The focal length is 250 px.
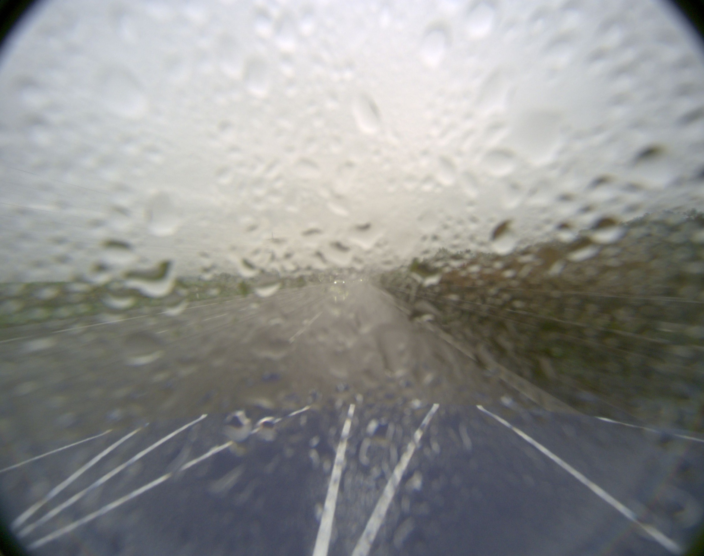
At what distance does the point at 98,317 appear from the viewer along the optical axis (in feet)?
42.7

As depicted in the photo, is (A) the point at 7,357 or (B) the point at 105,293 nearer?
(A) the point at 7,357

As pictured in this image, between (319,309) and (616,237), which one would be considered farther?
(616,237)

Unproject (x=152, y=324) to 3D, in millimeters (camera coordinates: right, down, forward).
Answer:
(-8107, 1772, 9975)

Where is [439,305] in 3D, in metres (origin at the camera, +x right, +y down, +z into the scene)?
(3.35, 0.97, 9.64)

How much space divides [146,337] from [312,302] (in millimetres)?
10061

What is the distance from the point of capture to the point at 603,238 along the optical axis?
2887 cm

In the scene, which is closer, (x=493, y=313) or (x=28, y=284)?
(x=493, y=313)

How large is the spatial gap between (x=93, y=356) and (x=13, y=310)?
12.4 metres

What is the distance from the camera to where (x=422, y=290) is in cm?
1312

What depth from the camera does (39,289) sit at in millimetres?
14636

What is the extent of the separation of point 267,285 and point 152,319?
35123 mm

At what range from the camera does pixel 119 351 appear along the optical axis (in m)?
6.08

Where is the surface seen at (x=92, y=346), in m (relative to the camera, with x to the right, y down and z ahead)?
(-7.04, 1.77, 6.66)

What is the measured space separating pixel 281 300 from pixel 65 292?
1293 cm

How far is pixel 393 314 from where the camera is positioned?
10.5 meters

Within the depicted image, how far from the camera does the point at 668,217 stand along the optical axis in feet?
82.4

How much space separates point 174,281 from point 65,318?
20058 mm

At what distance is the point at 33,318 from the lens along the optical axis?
38.5 ft

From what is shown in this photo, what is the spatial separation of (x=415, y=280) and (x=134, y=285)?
2320 centimetres

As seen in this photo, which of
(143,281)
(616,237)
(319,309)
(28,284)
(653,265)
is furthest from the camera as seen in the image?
(616,237)

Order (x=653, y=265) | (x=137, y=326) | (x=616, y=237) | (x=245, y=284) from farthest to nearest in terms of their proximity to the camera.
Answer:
(x=245, y=284)
(x=616, y=237)
(x=137, y=326)
(x=653, y=265)

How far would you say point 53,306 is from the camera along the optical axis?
1374 cm
